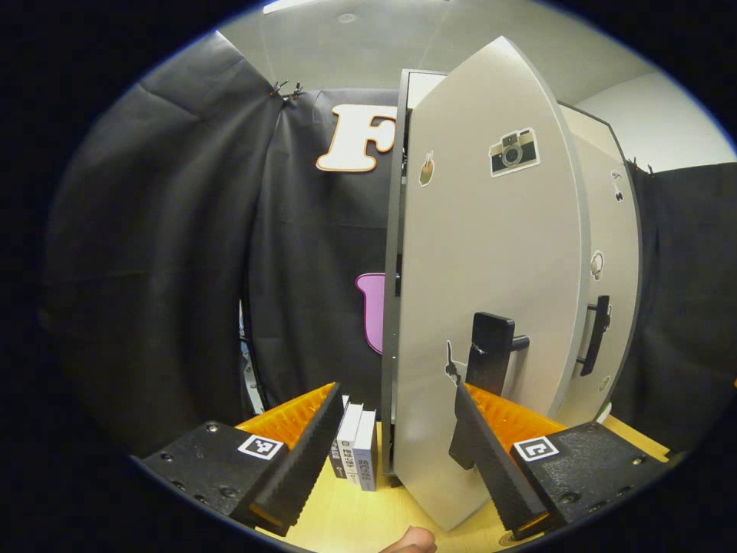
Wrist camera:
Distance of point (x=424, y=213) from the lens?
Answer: 26.8 centimeters.
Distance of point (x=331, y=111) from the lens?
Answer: 64.8 centimeters.
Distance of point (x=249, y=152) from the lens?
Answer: 55.7 centimeters.
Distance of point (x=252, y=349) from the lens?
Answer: 66.6 centimeters.
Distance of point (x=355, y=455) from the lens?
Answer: 36.0 centimeters.
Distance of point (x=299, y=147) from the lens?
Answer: 66.9 centimeters.
